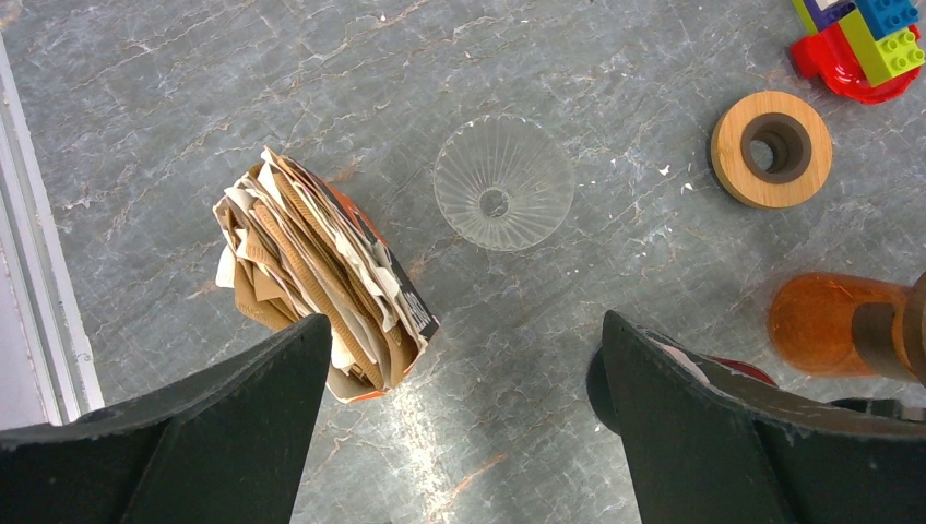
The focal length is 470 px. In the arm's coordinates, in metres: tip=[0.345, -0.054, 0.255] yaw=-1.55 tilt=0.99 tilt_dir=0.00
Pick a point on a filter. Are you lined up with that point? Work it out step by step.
Filter: at (502, 169)
Going straight down, the gripper lands at: (457, 318)
Error right in the image ~ 0.036 m
Error up in the image ~ 0.116 m
Image right, in the arm's axes = (cos(yaw), sin(yaw)) = (cos(-1.55), sin(-1.55)) = (0.021, -1.000)
Image up, in the arm's axes = (-sin(yaw), cos(yaw)) = (1.000, 0.021)
Move = error right * image right + error up * image up = 0.036 * (0.021, -1.000) + 0.116 * (1.000, 0.021) = (0.117, -0.034) m
New position = tip + move = (0.345, -0.054) + (0.117, -0.034) = (0.462, -0.088) m
Distance to move = sqrt(0.117**2 + (-0.034)**2) = 0.122 m
Lined up (within 0.02 m)? 0.122 >= 0.02, so no
